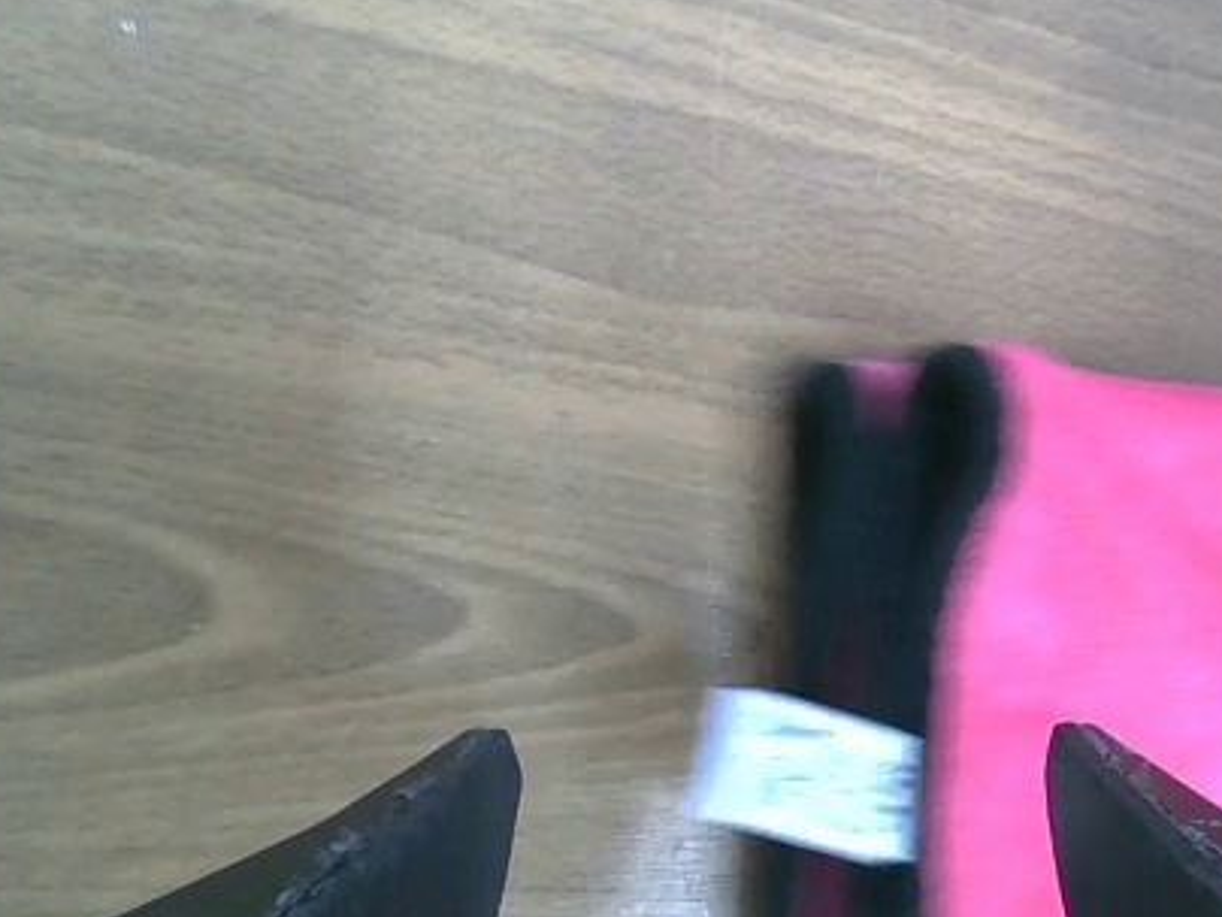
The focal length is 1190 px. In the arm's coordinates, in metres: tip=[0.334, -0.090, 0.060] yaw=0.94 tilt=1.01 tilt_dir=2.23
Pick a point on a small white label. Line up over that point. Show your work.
Small white label: pixel (797, 773)
Where the gripper would land: (651, 745)
Gap right in the image ~ 0.028 m
Gap up in the image ~ -0.006 m
Image right, in the arm's axes = (cos(yaw), sin(yaw)) = (cos(0.94), sin(0.94)) = (0.590, 0.808)
Image up, in the arm's axes = (-sin(yaw), cos(yaw)) = (-0.808, 0.590)
Move = gap right * image right + gap up * image up = 0.028 * (0.590, 0.808) + (-0.006) * (-0.808, 0.590) = (0.021, 0.019) m
New position = tip + move = (0.334, -0.090) + (0.021, 0.019) = (0.355, -0.071) m
Length of the move = sqrt(0.021**2 + 0.019**2) = 0.028 m
Lined up already (within 0.02 m)? 0.028 >= 0.02, so no
